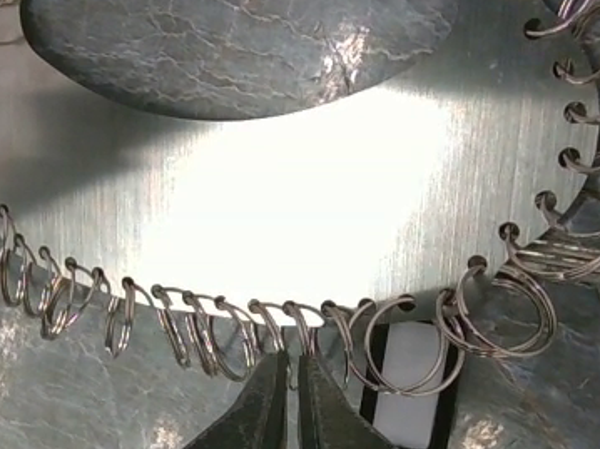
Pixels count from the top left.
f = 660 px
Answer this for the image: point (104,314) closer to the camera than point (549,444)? No.
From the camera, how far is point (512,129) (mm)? 140 millimetres.
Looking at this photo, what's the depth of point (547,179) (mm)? 139 millimetres.
